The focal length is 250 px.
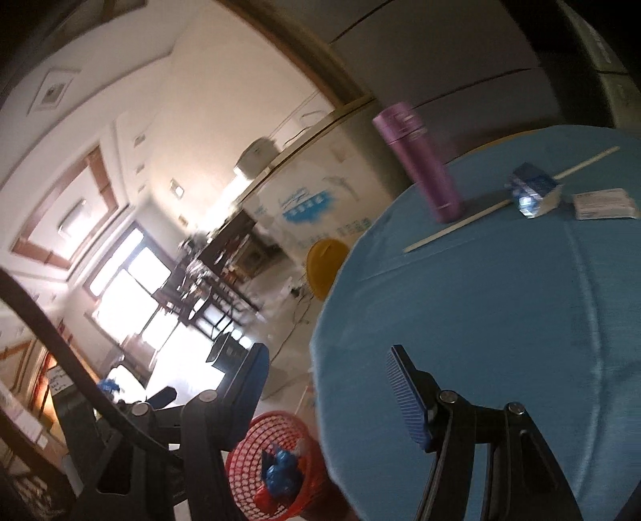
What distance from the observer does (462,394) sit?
0.640 feet

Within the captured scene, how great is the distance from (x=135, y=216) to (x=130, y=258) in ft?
3.209

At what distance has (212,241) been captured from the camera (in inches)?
84.08

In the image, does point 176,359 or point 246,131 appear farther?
point 176,359

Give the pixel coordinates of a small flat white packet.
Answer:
(603,204)

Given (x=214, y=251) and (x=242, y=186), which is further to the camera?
(x=242, y=186)

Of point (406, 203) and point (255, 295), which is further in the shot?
point (255, 295)

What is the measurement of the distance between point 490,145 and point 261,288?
2.553 m

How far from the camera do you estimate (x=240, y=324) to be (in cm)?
238.3

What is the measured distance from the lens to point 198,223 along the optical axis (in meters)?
3.883

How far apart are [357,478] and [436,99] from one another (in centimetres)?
88.7

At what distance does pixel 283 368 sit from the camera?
4.709 ft

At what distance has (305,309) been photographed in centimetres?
176.5

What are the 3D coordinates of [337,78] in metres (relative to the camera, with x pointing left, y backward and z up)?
(-0.091, -1.182, 1.319)

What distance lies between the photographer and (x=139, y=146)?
2.590 meters

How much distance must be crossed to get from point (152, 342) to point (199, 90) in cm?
446.0

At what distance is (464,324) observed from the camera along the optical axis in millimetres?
248

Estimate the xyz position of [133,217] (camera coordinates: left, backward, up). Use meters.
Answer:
(4.243, -4.128, 1.456)
